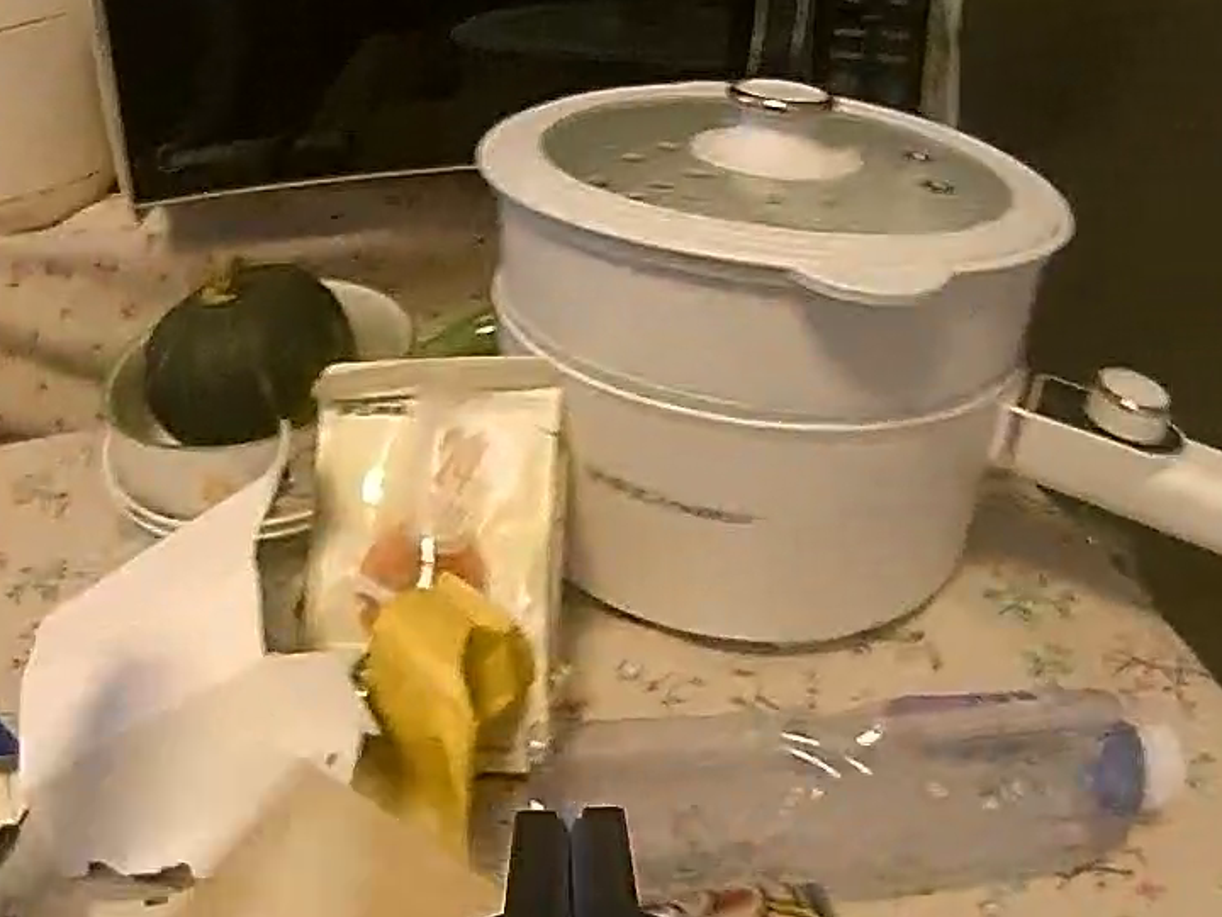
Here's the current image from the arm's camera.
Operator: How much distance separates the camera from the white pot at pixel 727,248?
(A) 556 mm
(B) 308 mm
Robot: (B) 308 mm
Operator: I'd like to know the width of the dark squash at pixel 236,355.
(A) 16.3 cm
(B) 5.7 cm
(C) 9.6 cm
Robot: (C) 9.6 cm
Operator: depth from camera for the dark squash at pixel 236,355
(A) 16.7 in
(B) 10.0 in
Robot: (A) 16.7 in
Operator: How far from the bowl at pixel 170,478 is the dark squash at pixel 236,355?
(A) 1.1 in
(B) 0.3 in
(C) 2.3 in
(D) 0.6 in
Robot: (C) 2.3 in
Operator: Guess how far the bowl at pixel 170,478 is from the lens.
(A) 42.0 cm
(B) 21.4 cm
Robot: (A) 42.0 cm
